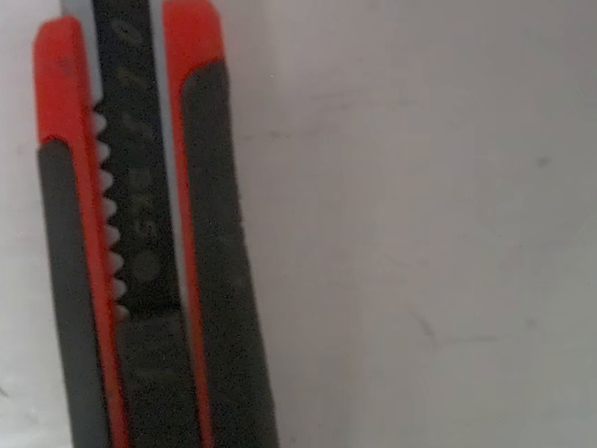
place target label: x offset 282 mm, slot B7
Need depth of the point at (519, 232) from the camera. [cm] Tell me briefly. Around 9.3 cm.
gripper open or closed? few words Can't tell, gripper not visible
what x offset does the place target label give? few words 282 mm
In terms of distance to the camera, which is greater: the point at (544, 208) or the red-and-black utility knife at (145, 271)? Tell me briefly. Farther: the point at (544, 208)
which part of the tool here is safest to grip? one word Handle
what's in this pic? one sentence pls A blurry close-up of a red-and-black utility knife on a pale, scuffed surface.
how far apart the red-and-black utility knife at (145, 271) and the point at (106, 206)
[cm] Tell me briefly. Looks like 1.1 cm.
